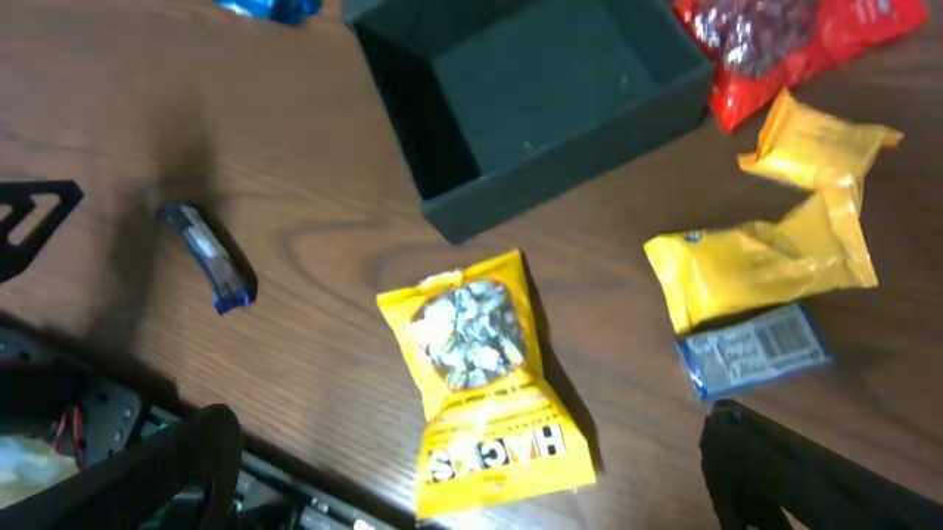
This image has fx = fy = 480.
lateral and vertical gripper move to the yellow snack packet seen at (x=506, y=449): 2.4 cm right, then 16.3 cm down
the red packet seen at (x=777, y=41) offset left or right of the gripper: 20.5 cm right
pre-approach TCP alignment for the small yellow packet seen at (x=817, y=149): 21.9 cm right, then 1.2 cm up
the blue-edged packet seen at (x=755, y=352) side relative to gripper (left/right): Right
